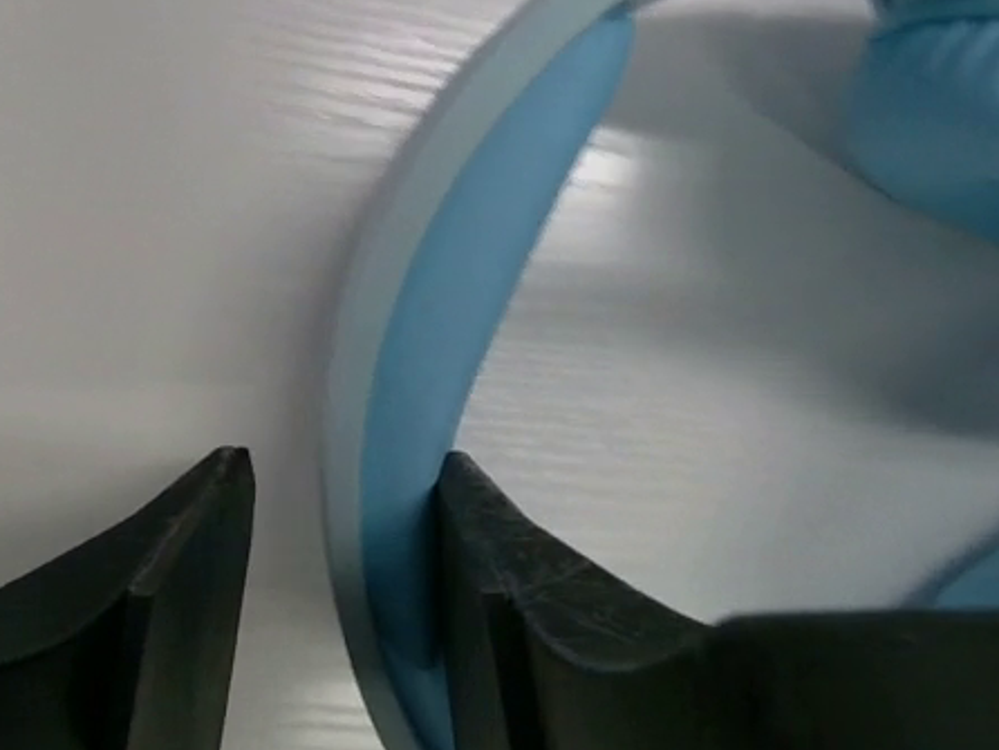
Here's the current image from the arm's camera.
### After rotating this photo by 360 degrees, is the padded earcup at pixel <988, 90> to the right or left of the headband at pixel <399, 563>?
right

### When the gripper slides sideways to push the padded earcup at pixel <988, 90>, which side of the gripper trails, left or right, from the camera's view?
left

### Suppose a haze effect is added that grows stronger toward the top of the picture; which of the padded earcup at pixel <988, 90> or the headband at pixel <399, 563> looks hazier?
the padded earcup

